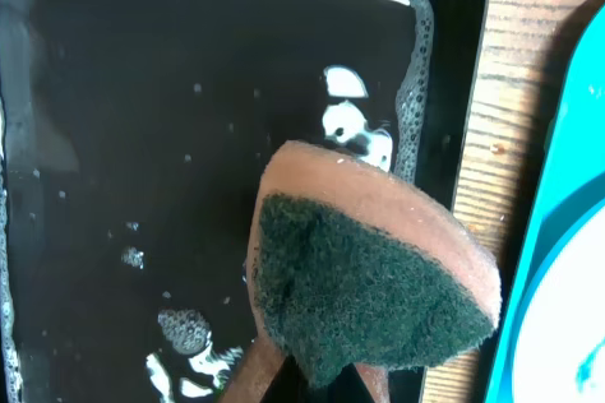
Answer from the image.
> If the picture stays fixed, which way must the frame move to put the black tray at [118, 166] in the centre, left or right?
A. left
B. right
A.
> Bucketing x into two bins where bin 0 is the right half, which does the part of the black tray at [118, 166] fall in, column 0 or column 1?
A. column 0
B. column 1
B.
